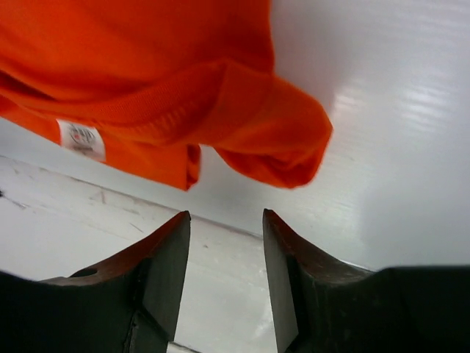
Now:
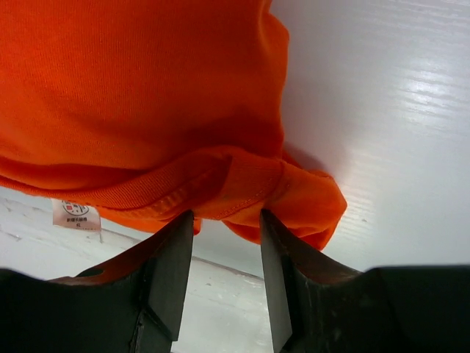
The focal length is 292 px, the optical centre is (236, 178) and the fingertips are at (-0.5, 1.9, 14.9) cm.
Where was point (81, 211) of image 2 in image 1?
[87, 140]
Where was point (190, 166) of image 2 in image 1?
[190, 80]
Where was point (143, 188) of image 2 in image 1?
[146, 100]
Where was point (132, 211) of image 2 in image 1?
[135, 127]
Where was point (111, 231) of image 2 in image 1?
[113, 190]
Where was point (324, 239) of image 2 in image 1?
[312, 169]
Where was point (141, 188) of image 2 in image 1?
[145, 101]
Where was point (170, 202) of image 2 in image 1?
[171, 120]
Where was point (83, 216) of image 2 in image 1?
[89, 146]
